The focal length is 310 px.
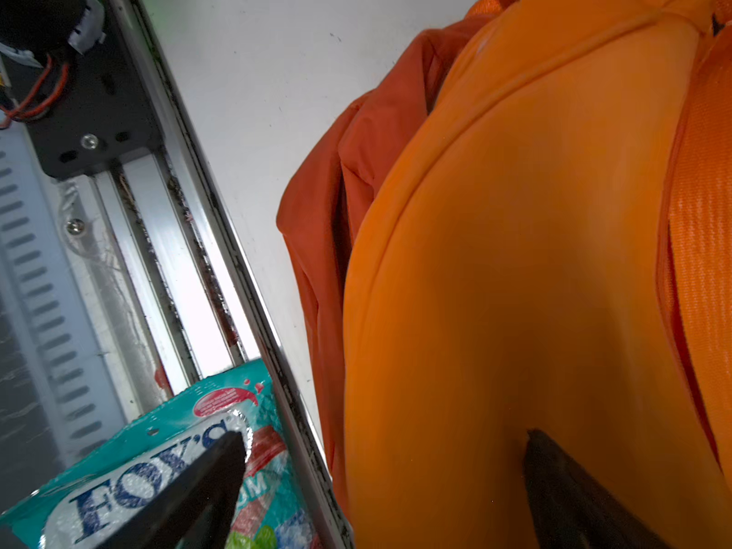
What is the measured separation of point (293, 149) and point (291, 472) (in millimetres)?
199

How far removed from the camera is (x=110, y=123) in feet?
0.693

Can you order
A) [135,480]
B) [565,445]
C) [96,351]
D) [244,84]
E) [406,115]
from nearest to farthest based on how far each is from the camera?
[565,445]
[406,115]
[135,480]
[96,351]
[244,84]

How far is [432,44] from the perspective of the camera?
150mm

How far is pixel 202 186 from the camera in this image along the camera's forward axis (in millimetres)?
224

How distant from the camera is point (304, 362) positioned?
0.213m

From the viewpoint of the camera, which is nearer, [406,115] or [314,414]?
[406,115]

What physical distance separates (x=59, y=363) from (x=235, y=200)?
5.61 inches

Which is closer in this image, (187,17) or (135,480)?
(135,480)

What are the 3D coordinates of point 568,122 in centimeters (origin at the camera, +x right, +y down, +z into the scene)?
(7.3, -5.1, 10.6)

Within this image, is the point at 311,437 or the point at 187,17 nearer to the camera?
the point at 311,437

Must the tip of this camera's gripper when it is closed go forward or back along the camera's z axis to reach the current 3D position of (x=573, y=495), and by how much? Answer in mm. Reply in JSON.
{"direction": "back", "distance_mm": 27}

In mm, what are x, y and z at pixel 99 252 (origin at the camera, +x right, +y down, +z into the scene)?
(-172, -13, 211)

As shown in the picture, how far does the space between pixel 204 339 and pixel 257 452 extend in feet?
0.252

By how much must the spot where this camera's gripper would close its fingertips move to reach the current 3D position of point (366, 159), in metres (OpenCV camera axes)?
(-0.006, -0.096, 0.038)

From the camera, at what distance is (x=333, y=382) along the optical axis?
152 mm

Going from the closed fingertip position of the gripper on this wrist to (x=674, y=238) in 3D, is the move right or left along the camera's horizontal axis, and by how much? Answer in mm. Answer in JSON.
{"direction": "right", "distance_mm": 97}

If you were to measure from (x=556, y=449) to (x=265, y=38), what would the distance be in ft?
0.933

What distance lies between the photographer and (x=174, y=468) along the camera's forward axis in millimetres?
175

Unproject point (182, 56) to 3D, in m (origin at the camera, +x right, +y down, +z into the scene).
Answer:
(-0.131, -0.146, 0.228)

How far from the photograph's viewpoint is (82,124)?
0.690 feet

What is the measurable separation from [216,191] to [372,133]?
0.471 ft

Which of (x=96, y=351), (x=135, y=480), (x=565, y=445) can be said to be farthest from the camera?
(x=96, y=351)

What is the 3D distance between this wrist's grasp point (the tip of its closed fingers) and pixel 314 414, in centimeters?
12.7

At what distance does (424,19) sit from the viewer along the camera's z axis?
0.770 feet

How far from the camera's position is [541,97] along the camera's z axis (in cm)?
10.3

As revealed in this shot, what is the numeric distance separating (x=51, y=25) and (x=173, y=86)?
2.52 inches
